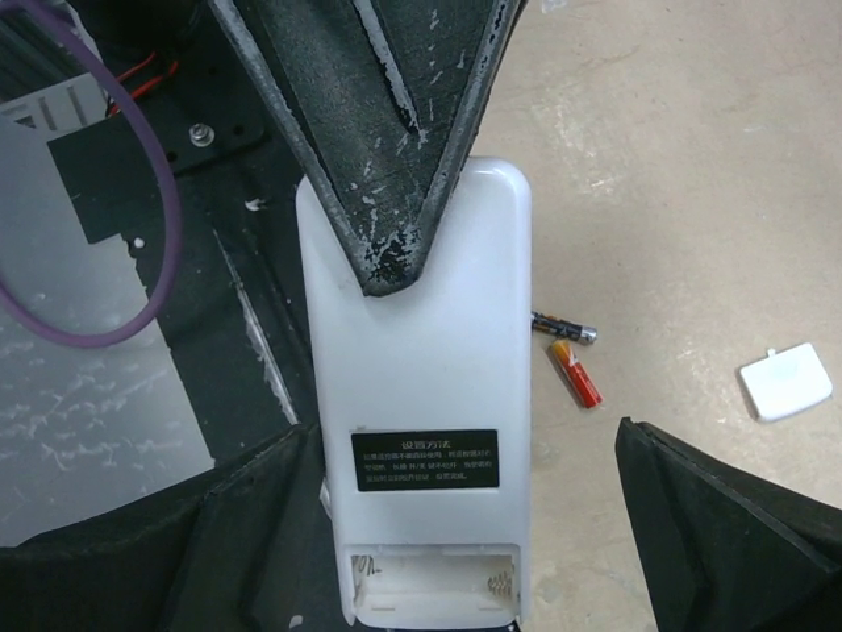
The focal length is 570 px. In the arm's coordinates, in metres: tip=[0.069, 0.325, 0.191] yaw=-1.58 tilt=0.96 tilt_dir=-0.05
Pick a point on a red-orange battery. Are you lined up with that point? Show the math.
Red-orange battery: pixel (567, 361)
Spot straight below the gripper: (471, 425)
Error right in the image ≈ 0.062 m
Error up in the image ≈ 0.032 m
Image right, in the arm's axes = (cos(yaw), sin(yaw)) = (cos(-1.58), sin(-1.58)) = (-0.009, -1.000)
Image up, in the arm's axes = (-sin(yaw), cos(yaw)) = (1.000, -0.009)
Move = error right * image right + error up * image up = 0.062 * (-0.009, -1.000) + 0.032 * (1.000, -0.009) = (0.031, -0.062) m
Target = tip + move = (0.069, 0.325) + (0.031, -0.062) = (0.100, 0.263) m
Distance to move = sqrt(0.031^2 + (-0.062)^2) = 0.069 m
Lined up (within 0.02 m)? 0.069 >= 0.02, so no
